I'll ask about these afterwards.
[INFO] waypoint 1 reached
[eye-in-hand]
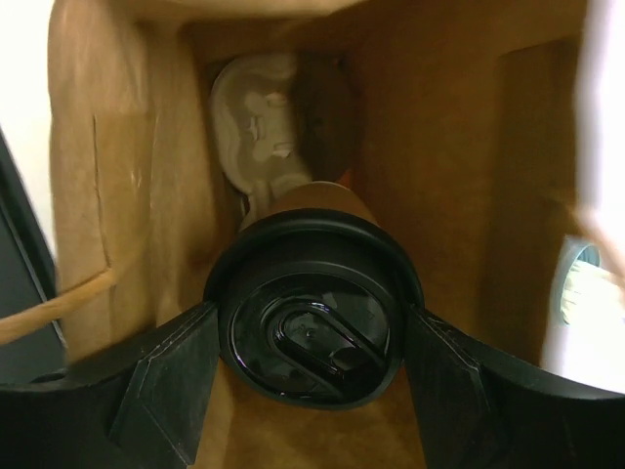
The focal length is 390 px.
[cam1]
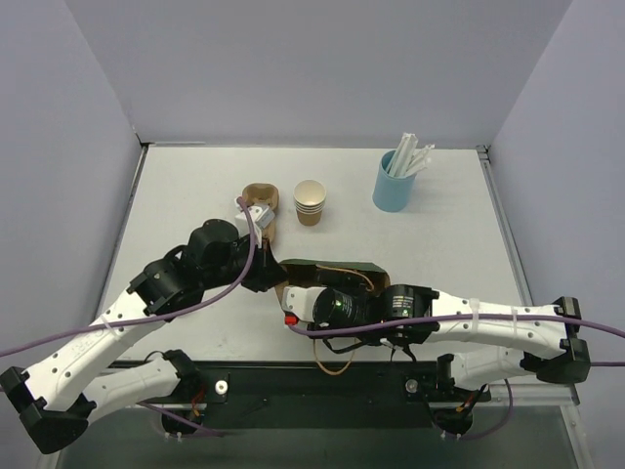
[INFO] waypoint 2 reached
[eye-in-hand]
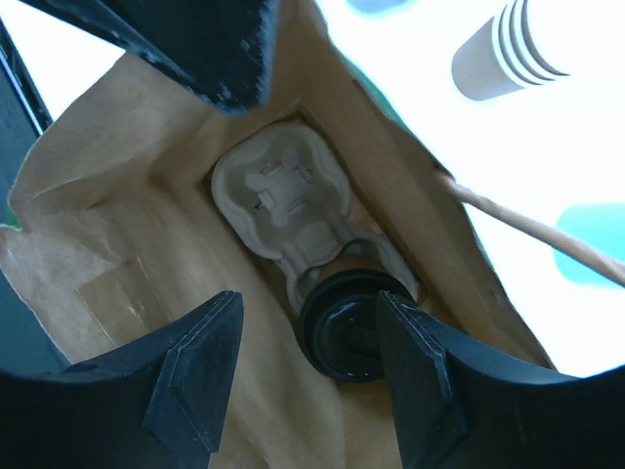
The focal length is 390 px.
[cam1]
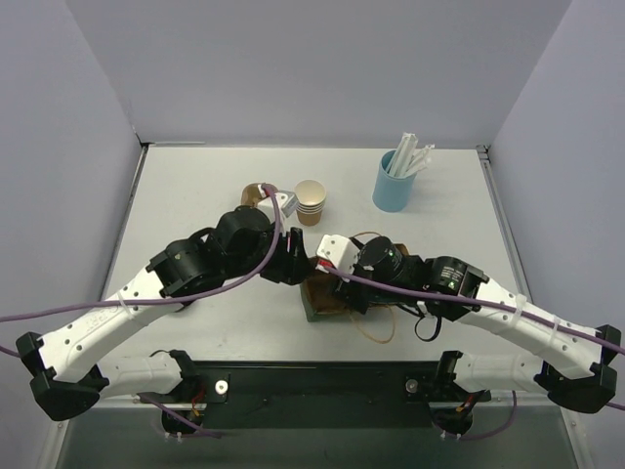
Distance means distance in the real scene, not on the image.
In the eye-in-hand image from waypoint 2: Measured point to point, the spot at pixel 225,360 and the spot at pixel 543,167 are 48.1 cm apart.
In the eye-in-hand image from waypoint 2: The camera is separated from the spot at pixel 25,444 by 4.3 cm.
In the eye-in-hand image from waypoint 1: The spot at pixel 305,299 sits 11.9 cm from the camera.
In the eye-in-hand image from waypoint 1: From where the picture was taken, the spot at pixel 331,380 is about 12.7 cm away.
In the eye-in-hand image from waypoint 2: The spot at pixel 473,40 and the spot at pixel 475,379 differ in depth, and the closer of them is the spot at pixel 475,379.
